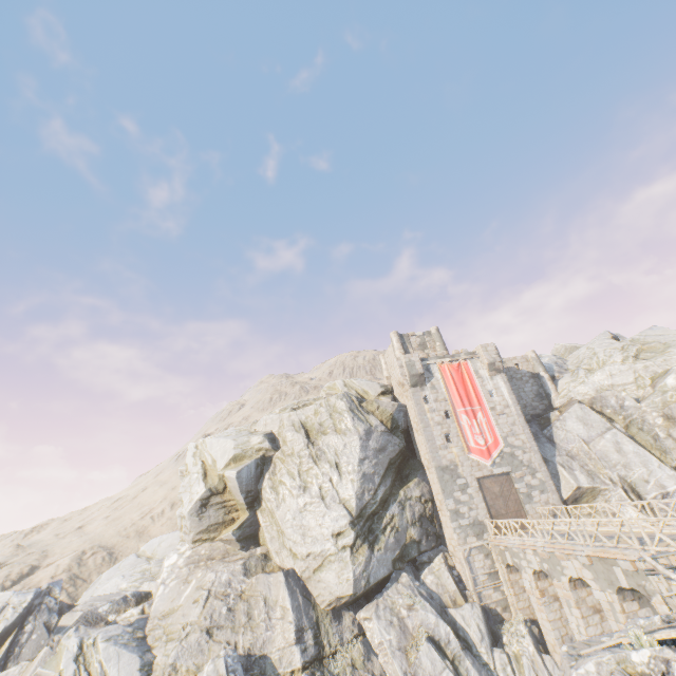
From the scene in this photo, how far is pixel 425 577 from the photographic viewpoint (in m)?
23.2

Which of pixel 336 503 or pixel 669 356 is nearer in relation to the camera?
pixel 336 503

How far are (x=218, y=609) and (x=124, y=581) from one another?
12.5 meters

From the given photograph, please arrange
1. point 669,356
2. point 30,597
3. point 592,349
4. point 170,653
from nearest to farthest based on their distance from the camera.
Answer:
point 170,653
point 30,597
point 669,356
point 592,349

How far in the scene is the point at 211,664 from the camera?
17.1 metres

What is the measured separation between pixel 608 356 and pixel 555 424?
8.97 meters

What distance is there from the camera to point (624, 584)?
14266 mm

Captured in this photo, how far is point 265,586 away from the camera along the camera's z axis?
21844 mm

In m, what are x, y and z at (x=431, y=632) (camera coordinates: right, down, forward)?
(5.48, 17.23, 19.80)

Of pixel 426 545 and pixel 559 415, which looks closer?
pixel 426 545

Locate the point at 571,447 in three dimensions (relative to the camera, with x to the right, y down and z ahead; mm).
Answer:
(19846, 9274, 28672)

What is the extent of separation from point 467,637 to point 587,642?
1722 centimetres

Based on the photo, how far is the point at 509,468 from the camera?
26.4 metres

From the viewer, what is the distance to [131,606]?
22.3m

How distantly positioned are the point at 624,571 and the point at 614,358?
925 inches

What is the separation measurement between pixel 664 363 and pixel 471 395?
16951 mm

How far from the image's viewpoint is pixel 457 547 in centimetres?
2341

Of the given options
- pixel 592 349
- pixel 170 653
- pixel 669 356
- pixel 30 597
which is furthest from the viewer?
pixel 592 349

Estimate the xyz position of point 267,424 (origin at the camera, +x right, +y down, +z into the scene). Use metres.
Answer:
(-6.46, 7.91, 31.06)

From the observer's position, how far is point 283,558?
77.6 feet

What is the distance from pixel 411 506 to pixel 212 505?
615 inches

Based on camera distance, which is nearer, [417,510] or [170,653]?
[170,653]

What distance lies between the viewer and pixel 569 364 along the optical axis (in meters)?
35.2
